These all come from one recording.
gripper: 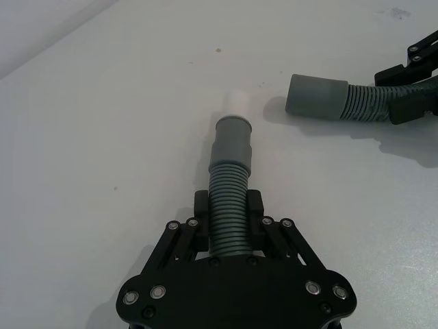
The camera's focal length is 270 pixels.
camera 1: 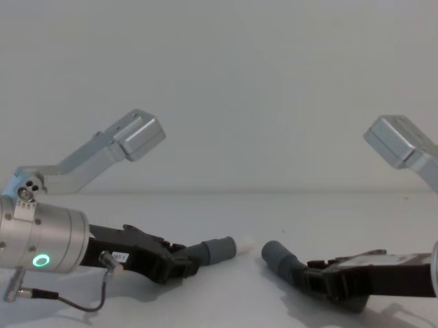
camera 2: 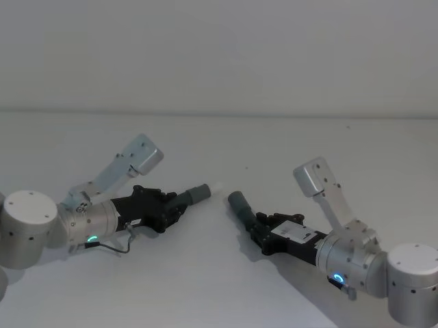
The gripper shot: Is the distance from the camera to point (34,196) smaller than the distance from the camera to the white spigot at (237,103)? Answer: Yes
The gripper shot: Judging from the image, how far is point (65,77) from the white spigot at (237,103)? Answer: 0.121 m
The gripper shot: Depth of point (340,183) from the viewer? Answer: 0.152 m
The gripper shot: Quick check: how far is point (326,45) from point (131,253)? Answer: 0.221 m
